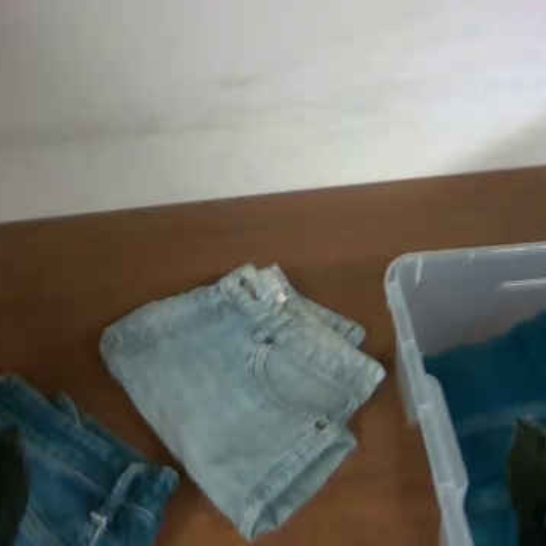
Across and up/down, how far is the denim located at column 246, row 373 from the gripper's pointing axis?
0.9 in left, 8.6 in down
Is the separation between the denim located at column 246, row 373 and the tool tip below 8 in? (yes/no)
no
